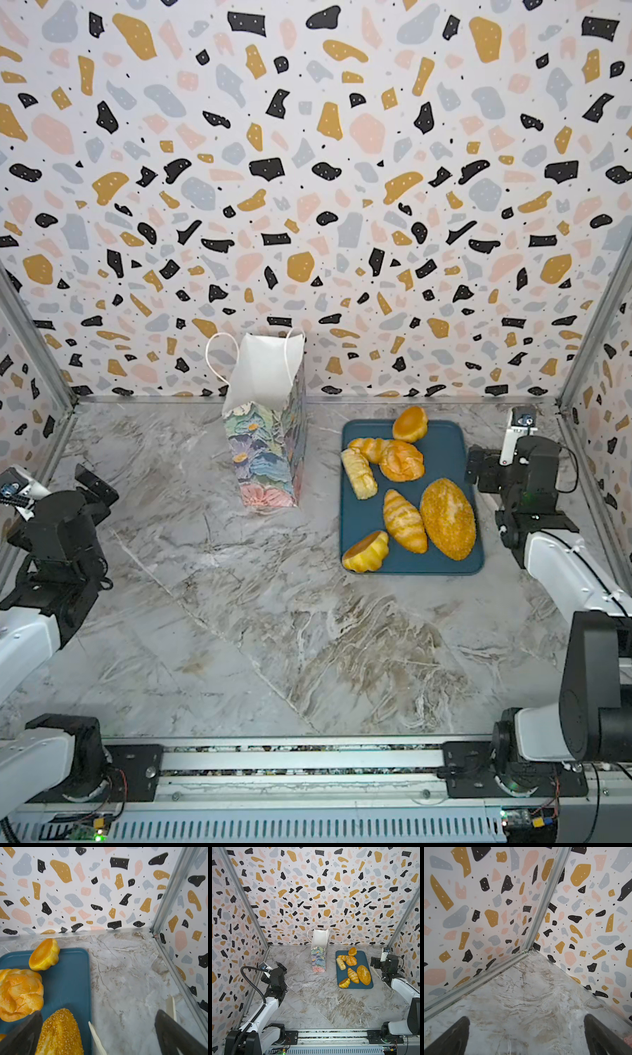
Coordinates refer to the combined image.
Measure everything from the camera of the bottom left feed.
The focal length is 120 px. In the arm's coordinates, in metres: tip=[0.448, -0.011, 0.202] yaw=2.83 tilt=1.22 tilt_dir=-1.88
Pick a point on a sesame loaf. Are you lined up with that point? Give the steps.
Sesame loaf: at (59, 1032)
Going straight down, the gripper lands at: (97, 1041)
Offset right in the picture: about -0.064 m
Offset up in the picture: about 0.013 m
Picture right, in the arm's axes = (cos(yaw), sin(yaw)) = (cos(2.83), sin(2.83)) = (-0.952, 0.307)
Picture up, in the arm's axes = (-sin(yaw), cos(yaw)) = (-0.307, -0.952)
Move = offset right * picture right + offset up * picture up = -0.064 * (-0.952, 0.307) + 0.013 * (-0.307, -0.952) = (0.057, -0.032) m
New position = tip + move = (0.448, -0.011) + (0.057, -0.032) = (0.505, -0.043) m
Distance to move = sqrt(0.057^2 + (-0.032)^2) = 0.065 m
Lined up (within 0.02 m)? 0.065 >= 0.02, so no
